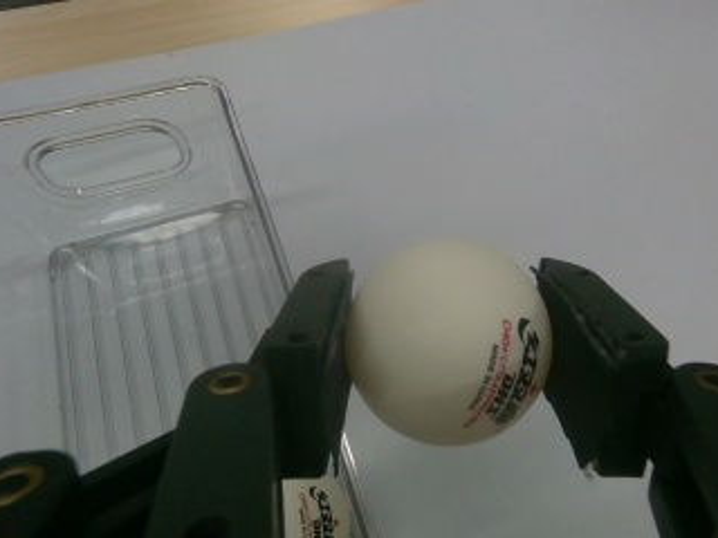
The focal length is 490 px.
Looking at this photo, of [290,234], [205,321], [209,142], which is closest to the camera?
[205,321]

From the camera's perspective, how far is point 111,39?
0.312m

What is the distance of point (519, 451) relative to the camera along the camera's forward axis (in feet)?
0.626

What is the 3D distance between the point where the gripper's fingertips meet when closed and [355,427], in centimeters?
10.2

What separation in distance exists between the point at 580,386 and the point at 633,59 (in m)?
0.309

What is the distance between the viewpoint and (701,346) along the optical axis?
21.1 centimetres

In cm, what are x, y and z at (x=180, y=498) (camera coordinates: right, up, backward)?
(-1.8, -2.4, -5.2)

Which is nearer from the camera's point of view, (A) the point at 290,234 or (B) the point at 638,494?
(B) the point at 638,494

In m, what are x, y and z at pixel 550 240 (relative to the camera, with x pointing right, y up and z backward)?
(0.096, 0.014, -0.237)

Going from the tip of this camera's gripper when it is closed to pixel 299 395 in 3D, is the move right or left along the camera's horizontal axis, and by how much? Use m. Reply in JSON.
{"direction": "left", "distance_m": 0.028}

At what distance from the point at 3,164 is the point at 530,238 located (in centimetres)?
26.4

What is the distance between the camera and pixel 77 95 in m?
0.276

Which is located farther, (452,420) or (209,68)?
(209,68)

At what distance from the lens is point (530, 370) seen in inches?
3.14

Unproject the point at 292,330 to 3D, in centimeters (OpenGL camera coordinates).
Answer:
(-1.0, -1.0, -7.8)

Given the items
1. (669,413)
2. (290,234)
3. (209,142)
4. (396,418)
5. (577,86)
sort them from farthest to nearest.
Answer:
(577,86) > (209,142) > (290,234) > (396,418) > (669,413)

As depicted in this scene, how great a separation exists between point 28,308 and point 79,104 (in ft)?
0.318

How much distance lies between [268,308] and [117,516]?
15.8 centimetres

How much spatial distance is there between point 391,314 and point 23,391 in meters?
0.189

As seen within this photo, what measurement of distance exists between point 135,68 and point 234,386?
276 millimetres

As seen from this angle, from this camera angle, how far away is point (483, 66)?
293 mm

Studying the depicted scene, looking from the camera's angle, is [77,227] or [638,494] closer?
[638,494]

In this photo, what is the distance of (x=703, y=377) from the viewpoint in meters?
0.063

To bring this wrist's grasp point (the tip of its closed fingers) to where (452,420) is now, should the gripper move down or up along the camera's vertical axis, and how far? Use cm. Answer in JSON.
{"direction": "down", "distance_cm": 1.8}

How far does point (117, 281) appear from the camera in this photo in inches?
8.90

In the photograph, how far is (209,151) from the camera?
10.25 inches

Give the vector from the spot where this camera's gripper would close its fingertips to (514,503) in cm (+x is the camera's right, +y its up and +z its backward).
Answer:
(4.1, -8.3, -7.0)
